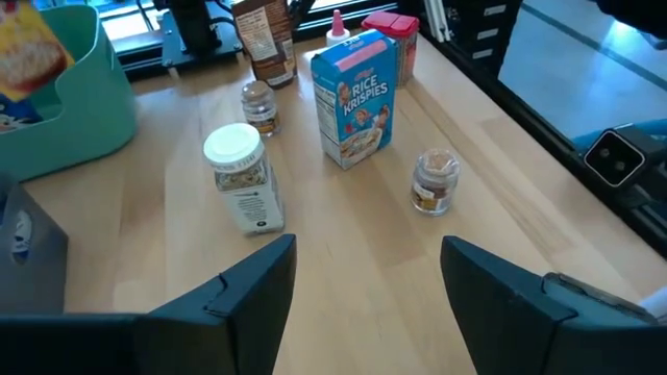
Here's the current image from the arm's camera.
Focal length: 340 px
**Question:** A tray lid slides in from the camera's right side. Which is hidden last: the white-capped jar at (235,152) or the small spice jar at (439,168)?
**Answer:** the white-capped jar

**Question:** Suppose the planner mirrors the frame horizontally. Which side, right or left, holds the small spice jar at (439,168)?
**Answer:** left

